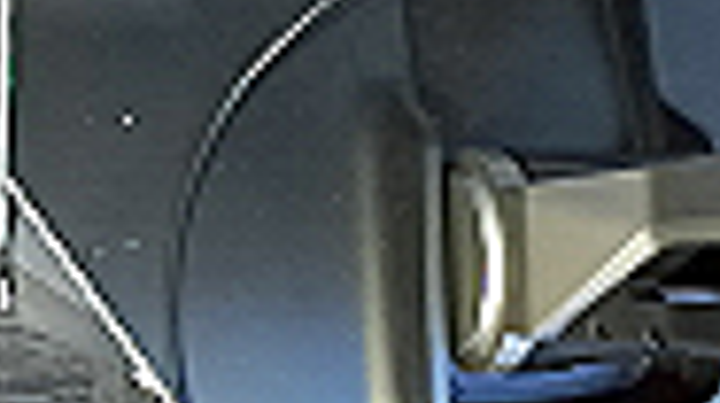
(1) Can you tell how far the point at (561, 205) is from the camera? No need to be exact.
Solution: 30 cm
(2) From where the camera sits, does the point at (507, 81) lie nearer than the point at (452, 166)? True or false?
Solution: false
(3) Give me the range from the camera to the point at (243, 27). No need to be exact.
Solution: 42 cm
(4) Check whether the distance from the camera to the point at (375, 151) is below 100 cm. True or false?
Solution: true
